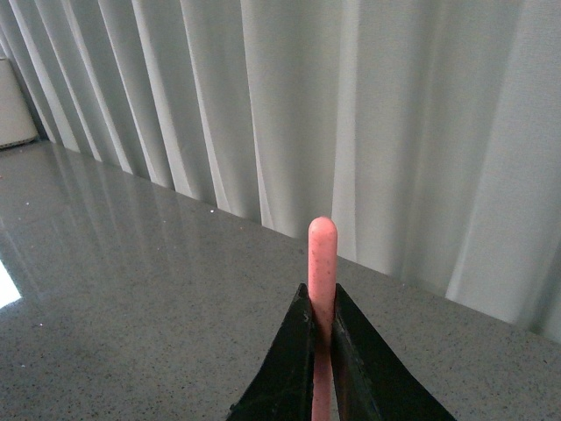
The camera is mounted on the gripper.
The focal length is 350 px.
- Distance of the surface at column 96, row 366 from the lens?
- Maybe 42.0 cm.
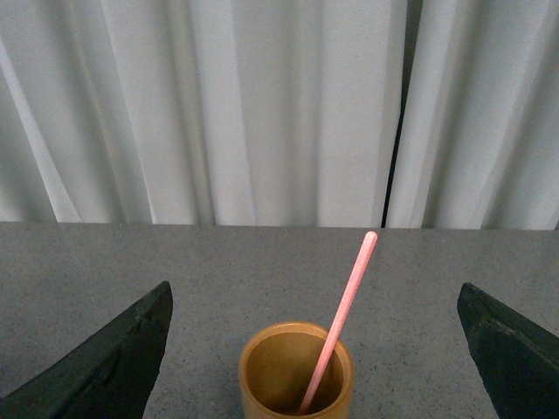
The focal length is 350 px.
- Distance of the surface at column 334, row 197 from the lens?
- Maybe 63.5 cm.
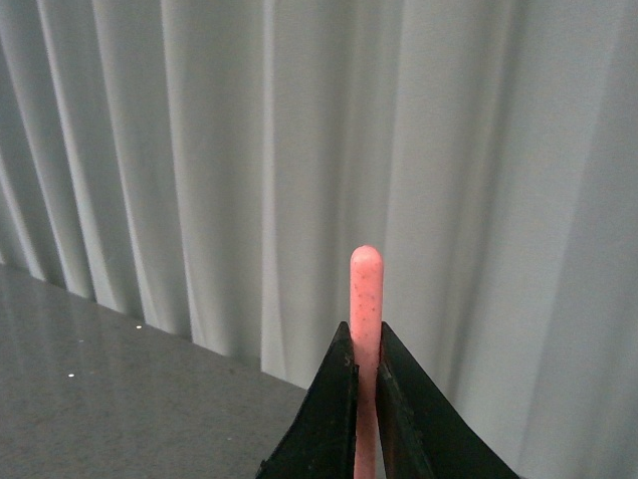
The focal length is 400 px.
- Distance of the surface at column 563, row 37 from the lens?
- Maybe 34.5 cm.
